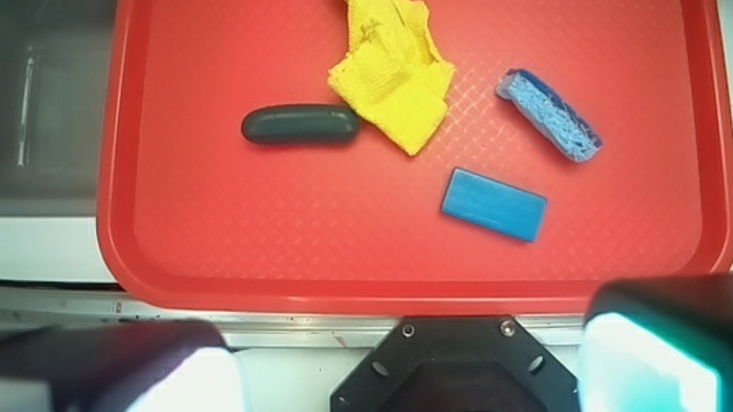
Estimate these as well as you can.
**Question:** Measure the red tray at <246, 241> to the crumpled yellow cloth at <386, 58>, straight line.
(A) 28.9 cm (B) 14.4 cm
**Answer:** (B) 14.4 cm

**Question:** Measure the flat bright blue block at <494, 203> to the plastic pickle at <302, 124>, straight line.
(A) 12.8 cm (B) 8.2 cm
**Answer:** (A) 12.8 cm

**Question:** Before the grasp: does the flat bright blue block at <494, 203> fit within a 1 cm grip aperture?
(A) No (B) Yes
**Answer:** (A) No

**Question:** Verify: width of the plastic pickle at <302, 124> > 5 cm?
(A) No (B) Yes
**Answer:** (A) No

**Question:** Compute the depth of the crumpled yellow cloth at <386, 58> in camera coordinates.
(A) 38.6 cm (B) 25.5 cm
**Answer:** (B) 25.5 cm

